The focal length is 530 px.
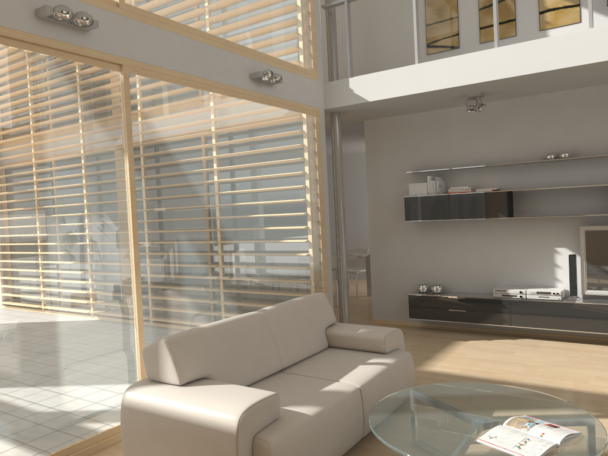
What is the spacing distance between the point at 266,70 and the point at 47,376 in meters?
3.16

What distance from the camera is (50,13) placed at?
3.20 m

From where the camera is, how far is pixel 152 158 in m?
3.97

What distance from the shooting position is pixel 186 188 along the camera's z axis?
4.26 meters

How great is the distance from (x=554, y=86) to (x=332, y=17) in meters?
2.57

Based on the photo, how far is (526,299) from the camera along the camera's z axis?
5.74m

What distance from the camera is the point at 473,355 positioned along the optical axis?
533cm

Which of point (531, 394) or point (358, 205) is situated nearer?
point (531, 394)

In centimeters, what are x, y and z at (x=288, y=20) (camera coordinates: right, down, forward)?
(-16, -217, 552)

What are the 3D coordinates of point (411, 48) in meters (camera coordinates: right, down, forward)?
(1.35, -2.24, 6.60)

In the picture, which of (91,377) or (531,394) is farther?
(91,377)

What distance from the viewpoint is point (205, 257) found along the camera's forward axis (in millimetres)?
4412

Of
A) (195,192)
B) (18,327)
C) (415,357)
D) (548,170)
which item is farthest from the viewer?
(548,170)

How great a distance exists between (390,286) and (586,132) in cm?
290

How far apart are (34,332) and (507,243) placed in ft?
16.2

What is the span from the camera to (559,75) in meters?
4.97

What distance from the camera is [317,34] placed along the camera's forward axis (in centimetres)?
598

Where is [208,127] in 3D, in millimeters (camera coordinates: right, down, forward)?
(-815, -855, 4476)

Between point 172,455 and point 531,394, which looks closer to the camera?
point 172,455

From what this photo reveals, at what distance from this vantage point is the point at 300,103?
566 centimetres

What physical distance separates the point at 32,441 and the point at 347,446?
6.24ft

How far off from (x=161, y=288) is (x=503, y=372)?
10.1 feet

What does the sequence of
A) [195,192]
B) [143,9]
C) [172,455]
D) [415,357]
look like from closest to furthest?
[172,455], [143,9], [195,192], [415,357]
